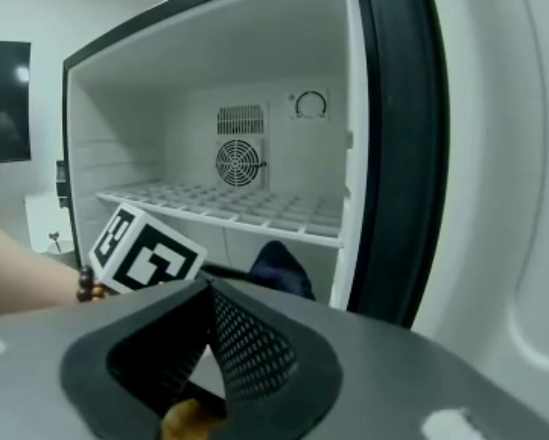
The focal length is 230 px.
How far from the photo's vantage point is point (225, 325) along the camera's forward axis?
0.326 feet

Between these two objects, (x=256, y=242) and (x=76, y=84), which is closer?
(x=76, y=84)

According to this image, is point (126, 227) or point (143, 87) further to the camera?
point (143, 87)

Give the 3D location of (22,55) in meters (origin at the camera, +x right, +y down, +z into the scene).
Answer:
(-1.343, -0.846, 0.548)

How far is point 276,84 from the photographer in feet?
1.073

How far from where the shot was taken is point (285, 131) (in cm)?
34.9

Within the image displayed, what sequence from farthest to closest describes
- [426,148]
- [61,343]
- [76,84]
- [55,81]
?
[55,81]
[76,84]
[426,148]
[61,343]

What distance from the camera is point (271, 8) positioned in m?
0.136

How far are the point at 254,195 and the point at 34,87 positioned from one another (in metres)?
1.830

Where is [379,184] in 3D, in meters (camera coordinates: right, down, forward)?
(0.044, -0.013, 0.096)

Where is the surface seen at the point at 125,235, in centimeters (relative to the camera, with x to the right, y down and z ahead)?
(-11.1, 1.6, 15.2)

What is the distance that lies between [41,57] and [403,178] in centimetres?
208.0

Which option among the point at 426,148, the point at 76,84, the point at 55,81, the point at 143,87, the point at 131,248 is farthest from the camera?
the point at 55,81

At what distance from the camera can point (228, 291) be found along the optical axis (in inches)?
3.99

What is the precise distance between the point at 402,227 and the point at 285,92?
1.028 ft

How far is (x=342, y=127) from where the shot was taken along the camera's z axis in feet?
1.051

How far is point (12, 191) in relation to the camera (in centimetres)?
90.1

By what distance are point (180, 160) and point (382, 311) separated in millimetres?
427

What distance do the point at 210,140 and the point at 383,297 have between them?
0.377 meters

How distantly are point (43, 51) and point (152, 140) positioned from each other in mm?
1709

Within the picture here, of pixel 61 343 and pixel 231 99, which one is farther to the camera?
pixel 231 99

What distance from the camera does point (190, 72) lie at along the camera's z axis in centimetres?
27.3

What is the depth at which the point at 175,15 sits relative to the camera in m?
0.137
